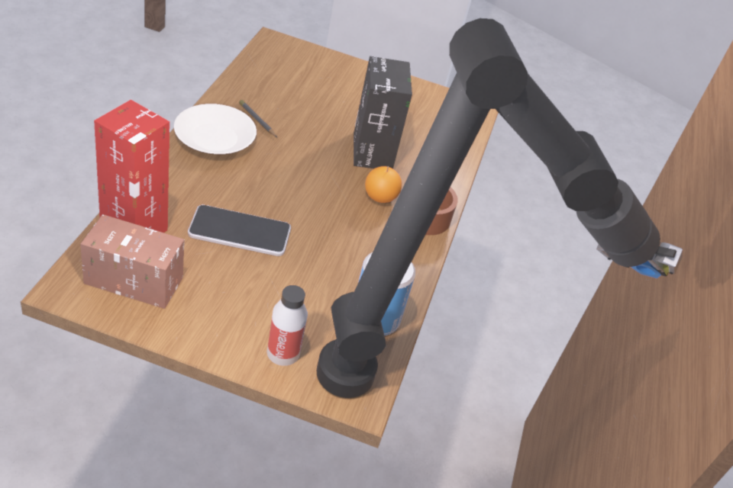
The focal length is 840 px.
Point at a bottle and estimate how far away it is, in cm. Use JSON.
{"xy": [288, 326], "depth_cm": 108.7}
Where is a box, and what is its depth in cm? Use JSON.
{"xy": [382, 113], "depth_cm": 140.0}
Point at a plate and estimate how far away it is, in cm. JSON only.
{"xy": [214, 129], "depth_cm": 147.7}
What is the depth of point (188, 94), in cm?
312.7
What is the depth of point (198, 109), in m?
1.484
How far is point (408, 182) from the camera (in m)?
0.914
